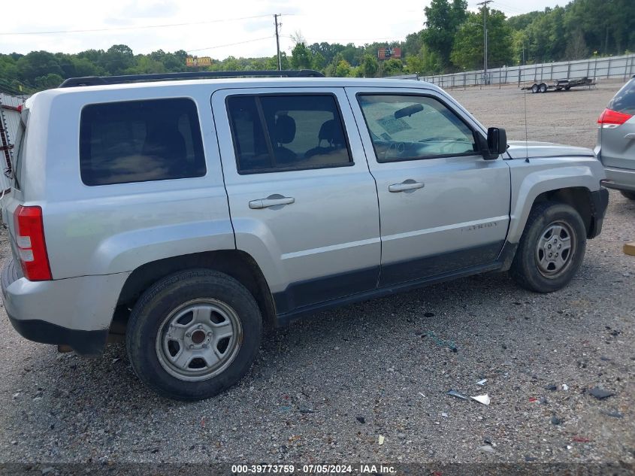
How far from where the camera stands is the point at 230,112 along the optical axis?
3439 millimetres

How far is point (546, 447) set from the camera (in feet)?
9.20

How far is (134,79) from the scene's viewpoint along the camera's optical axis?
3688mm

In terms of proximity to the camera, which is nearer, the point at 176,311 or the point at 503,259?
the point at 176,311

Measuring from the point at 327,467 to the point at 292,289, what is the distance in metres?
1.23

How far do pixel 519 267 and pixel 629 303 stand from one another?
0.94m

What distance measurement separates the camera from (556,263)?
4812mm

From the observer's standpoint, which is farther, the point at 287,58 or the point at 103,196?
the point at 287,58

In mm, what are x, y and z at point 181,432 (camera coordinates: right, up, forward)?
(-797, -1141, 3115)

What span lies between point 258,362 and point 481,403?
157 centimetres

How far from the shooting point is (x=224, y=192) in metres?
3.29

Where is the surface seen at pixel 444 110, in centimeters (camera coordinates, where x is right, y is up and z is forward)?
(104, 104, 435)

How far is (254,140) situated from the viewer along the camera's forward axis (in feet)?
11.4

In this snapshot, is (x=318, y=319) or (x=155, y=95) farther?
(x=318, y=319)

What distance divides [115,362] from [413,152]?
2.77 m

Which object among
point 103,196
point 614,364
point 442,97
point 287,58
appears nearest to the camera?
point 103,196

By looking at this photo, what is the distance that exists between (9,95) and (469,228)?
10772mm

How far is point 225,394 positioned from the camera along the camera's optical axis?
11.5 feet

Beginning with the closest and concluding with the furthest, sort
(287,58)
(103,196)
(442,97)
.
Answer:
1. (103,196)
2. (442,97)
3. (287,58)

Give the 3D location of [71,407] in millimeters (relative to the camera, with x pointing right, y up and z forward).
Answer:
(-1589, -1090, 3428)

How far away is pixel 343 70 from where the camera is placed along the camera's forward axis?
178 feet

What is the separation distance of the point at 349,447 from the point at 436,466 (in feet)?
1.54

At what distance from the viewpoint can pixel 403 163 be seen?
397cm
